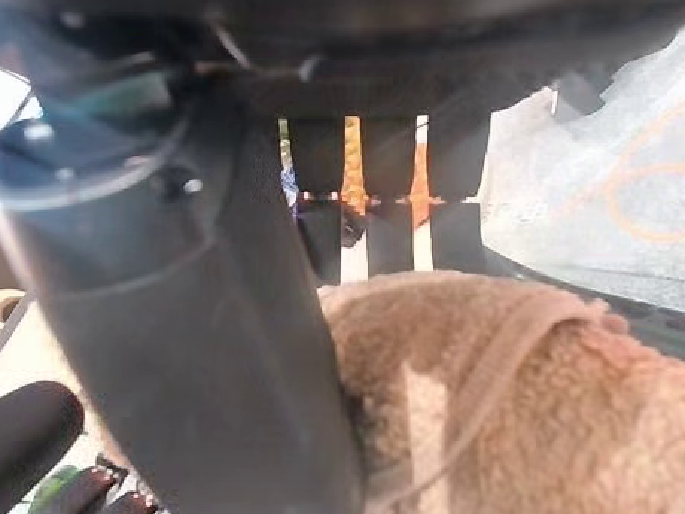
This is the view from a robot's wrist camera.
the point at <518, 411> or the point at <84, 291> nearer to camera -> The point at <84, 291>.
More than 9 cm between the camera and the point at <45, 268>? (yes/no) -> No.
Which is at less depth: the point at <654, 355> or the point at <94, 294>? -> The point at <94, 294>.
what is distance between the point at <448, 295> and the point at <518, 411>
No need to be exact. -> 2 cm.
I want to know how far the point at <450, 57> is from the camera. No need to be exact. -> 6 cm.
